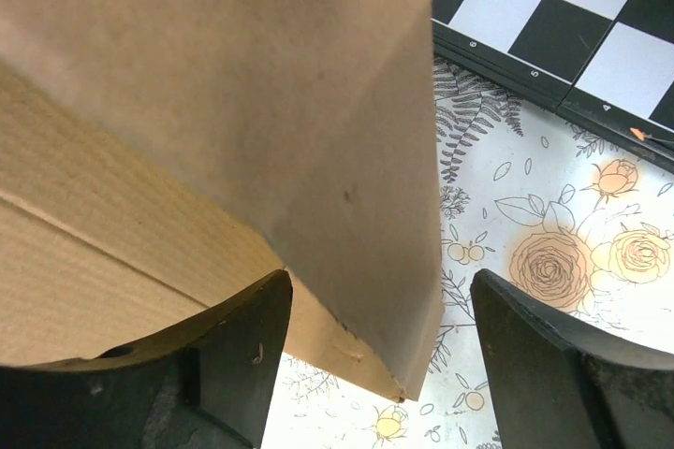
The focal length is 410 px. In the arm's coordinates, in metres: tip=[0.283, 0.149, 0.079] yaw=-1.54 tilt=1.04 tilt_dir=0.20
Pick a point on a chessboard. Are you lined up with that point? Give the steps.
Chessboard: pixel (652, 69)
Going straight down, the gripper lands at: (420, 281)
Offset right in the image ≈ 0.114 m
Offset up in the image ≈ 0.095 m
Image right, in the arm's axes = (cos(yaw), sin(yaw)) = (cos(-1.54), sin(-1.54)) = (0.031, -1.000)
Image up, in the arm's axes = (-sin(yaw), cos(yaw)) = (1.000, 0.031)
Move = offset right * image right + offset up * image up = 0.114 * (0.031, -1.000) + 0.095 * (1.000, 0.031) = (0.099, -0.111) m
Target = tip + move = (0.283, 0.149) + (0.099, -0.111) = (0.382, 0.038) m
Distance to move = sqrt(0.099^2 + (-0.111)^2) = 0.149 m
Lined up (within 0.02 m)? 0.149 >= 0.02, so no
